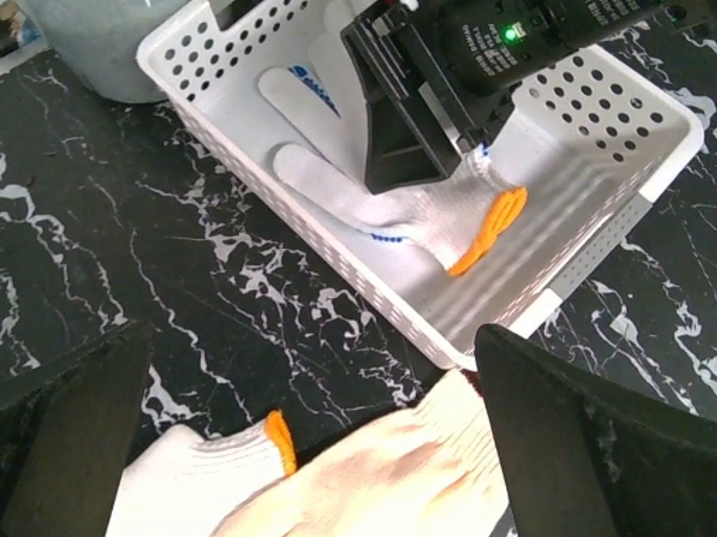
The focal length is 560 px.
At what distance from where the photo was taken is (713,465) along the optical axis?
0.209ft

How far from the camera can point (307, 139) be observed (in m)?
0.41

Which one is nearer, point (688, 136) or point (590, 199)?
point (688, 136)

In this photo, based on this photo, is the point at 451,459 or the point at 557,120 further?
the point at 557,120

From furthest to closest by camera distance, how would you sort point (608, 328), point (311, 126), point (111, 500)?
point (311, 126) → point (608, 328) → point (111, 500)

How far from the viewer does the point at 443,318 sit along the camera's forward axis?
1.242 feet

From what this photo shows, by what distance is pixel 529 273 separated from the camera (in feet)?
1.28

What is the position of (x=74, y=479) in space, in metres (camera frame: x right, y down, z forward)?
(-0.054, 0.040, 0.100)

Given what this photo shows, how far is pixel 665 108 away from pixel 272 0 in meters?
0.28

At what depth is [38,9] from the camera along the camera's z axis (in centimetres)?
33.5

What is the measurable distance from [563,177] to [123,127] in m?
0.34

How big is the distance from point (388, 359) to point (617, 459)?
29.3 centimetres

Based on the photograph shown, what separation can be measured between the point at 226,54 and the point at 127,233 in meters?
0.15

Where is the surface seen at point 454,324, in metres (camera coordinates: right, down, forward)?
(0.064, 0.037, 0.378)

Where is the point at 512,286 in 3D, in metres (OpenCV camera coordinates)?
(0.105, 0.012, 0.389)

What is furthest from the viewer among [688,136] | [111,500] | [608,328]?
[608,328]

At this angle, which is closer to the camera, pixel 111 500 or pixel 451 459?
pixel 111 500

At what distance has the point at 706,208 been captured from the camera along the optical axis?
0.41m

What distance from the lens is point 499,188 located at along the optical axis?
0.38 meters

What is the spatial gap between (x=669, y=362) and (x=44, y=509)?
15.24 inches

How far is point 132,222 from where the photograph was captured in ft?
1.30

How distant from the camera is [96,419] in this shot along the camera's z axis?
11.0cm
